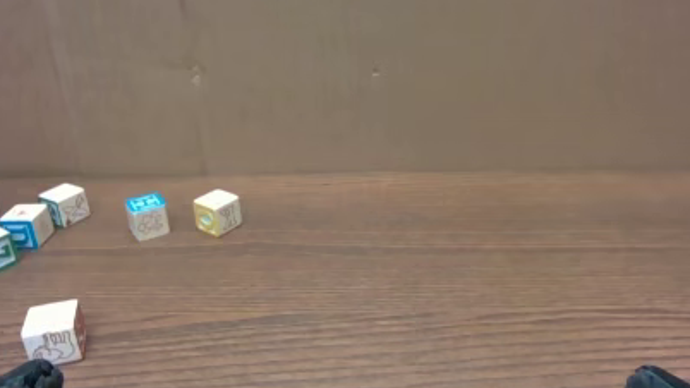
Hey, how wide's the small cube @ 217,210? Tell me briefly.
Something like 4.0 cm.

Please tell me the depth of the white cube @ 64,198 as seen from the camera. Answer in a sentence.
The camera is 52.3 cm from the white cube @ 64,198.

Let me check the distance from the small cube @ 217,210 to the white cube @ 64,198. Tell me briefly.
Somewhere around 15.3 cm.

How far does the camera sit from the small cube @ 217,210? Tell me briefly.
50.1 cm from the camera.

